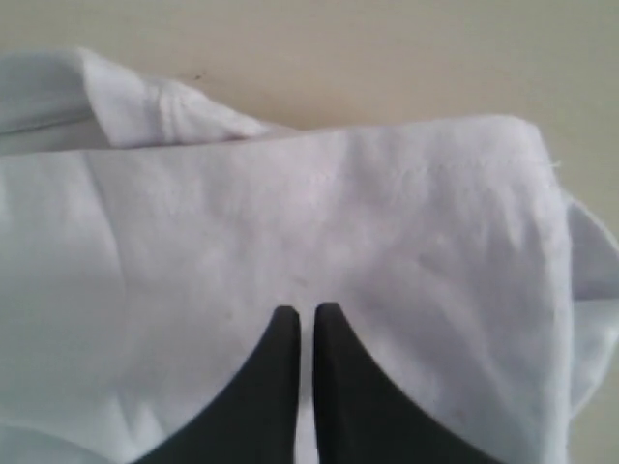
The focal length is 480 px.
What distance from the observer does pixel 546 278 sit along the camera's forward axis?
116mm

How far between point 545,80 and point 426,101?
3.7cm

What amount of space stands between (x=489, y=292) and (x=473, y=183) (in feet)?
0.093

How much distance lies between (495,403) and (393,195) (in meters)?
0.059

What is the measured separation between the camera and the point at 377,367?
0.087m

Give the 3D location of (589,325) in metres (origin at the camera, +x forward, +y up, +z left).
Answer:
(0.132, -0.031, -0.078)

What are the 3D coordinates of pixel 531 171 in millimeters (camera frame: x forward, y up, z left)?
(117, 10, -55)

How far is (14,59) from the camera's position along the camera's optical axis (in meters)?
0.136

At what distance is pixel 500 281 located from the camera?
120mm

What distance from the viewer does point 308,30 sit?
151 mm

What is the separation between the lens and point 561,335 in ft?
0.386

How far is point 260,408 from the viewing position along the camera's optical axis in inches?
2.85

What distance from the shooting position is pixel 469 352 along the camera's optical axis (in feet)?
0.409

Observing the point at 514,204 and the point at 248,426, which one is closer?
the point at 248,426

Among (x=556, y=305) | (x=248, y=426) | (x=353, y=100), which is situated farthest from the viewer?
(x=353, y=100)

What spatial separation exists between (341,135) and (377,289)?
0.139ft

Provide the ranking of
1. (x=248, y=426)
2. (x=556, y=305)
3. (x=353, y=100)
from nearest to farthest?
(x=248, y=426) < (x=556, y=305) < (x=353, y=100)

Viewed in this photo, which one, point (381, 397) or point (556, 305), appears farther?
point (556, 305)

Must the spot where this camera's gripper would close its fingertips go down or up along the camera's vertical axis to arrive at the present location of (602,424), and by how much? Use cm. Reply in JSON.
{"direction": "down", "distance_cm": 3.1}

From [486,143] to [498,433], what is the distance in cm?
7.4

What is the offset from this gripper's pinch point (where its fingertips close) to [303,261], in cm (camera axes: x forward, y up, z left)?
(0.9, 1.9, 0.0)

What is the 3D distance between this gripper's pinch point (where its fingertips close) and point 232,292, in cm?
2.5

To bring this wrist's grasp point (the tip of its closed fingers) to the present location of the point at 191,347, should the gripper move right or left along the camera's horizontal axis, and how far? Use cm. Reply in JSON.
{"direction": "left", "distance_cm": 3.2}

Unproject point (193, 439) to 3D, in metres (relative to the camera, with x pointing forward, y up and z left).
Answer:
(0.064, -0.030, 0.015)

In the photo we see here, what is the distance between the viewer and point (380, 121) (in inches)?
5.85

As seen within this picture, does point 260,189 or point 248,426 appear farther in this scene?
point 260,189

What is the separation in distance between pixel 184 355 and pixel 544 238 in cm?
9.9
